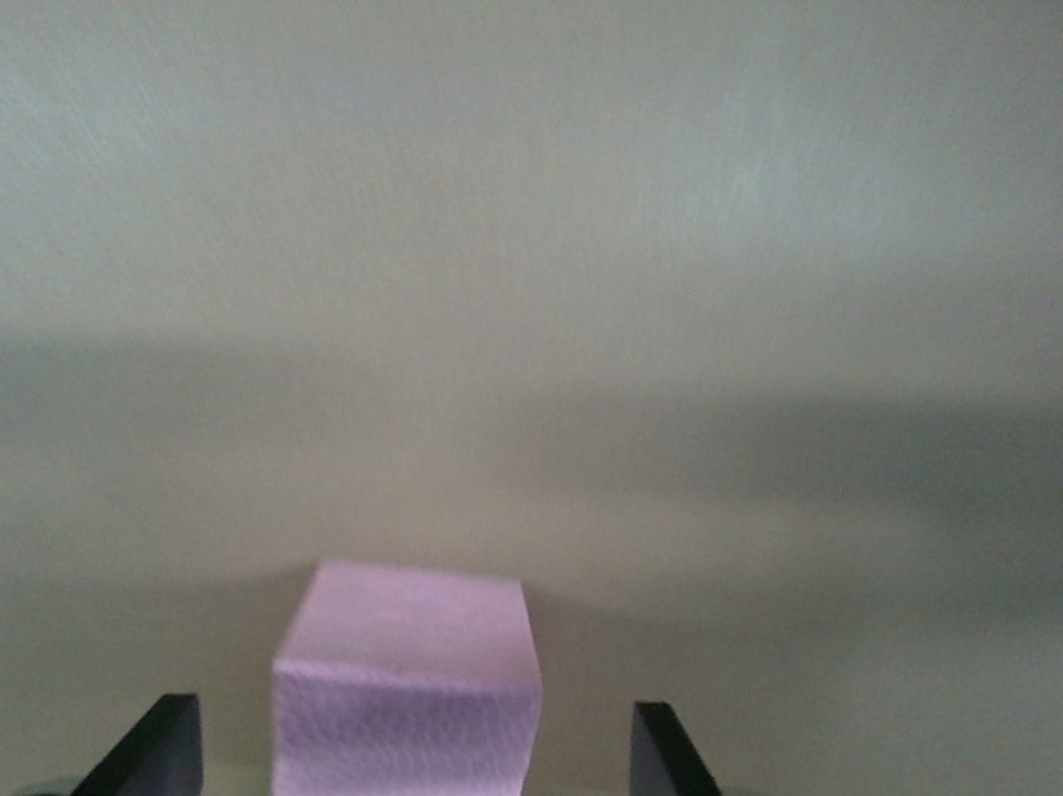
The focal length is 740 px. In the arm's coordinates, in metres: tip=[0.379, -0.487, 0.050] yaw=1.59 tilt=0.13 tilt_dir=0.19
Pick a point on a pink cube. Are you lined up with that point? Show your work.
Pink cube: pixel (403, 726)
Spot straight below the gripper: (417, 738)
Offset right in the picture ≈ -0.003 m
Offset up in the picture ≈ 0.005 m
Picture right, in the arm's axes = (cos(yaw), sin(yaw)) = (cos(1.59), sin(1.59)) = (-0.019, 1.000)
Picture up, in the arm's axes = (-sin(yaw), cos(yaw)) = (-1.000, -0.019)
Move = offset right * picture right + offset up * picture up = -0.003 * (-0.019, 1.000) + 0.005 * (-1.000, -0.019) = (-0.005, -0.003) m
Goal = tip + move = (0.379, -0.487) + (-0.005, -0.003) = (0.374, -0.490) m
Distance to move = sqrt((-0.005)^2 + (-0.003)^2) = 0.006 m
Lined up (within 0.02 m)? 0.006 < 0.02, so yes
